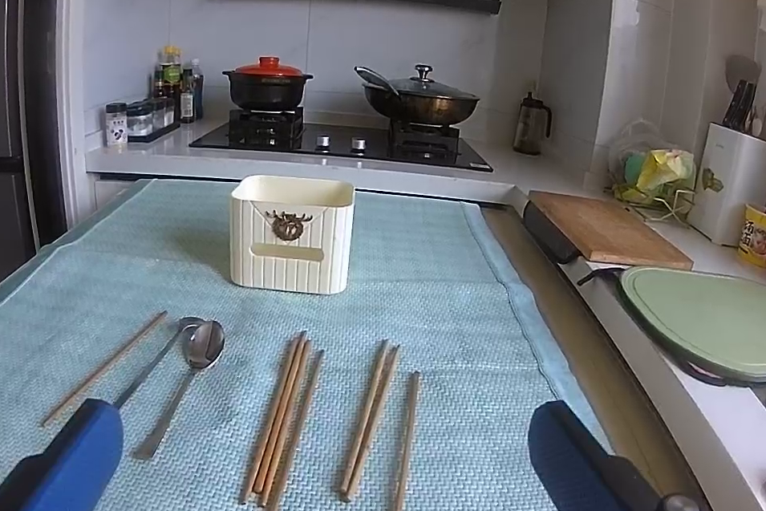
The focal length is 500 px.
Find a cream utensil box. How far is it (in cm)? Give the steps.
Pixel: (289, 227)
Opposite edges: (230, 230), (349, 239)
Apparent span = sqrt((349 - 230)^2 + (239 - 230)^2) = 119 px
True span: about 15.6 cm
Depth = focal length * true span / apparent span = 500 * 15.6 / 119 = 65.5 cm
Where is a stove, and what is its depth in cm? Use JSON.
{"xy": [280, 133], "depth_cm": 130.6}
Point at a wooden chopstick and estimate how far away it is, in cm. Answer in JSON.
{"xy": [160, 318], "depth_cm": 58.6}
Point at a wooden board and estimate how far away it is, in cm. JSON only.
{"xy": [605, 231], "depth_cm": 75.1}
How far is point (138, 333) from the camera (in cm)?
55.6
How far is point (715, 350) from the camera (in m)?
0.425
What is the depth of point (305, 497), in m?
0.360
